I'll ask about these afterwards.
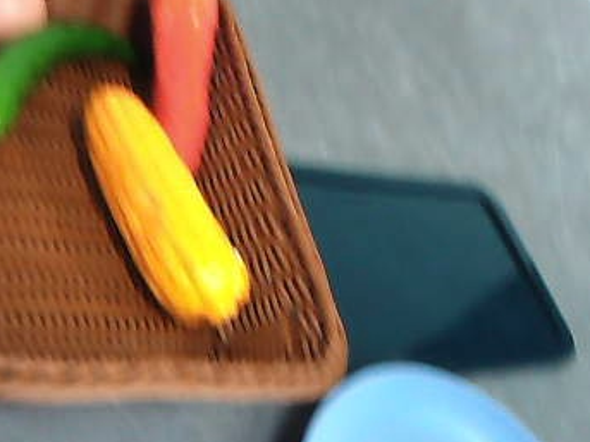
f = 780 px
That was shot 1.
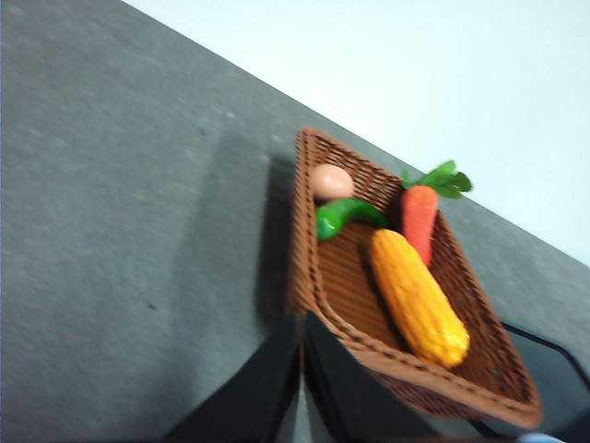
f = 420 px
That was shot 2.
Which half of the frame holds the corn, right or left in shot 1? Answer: Left.
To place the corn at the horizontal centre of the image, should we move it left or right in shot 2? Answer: Left.
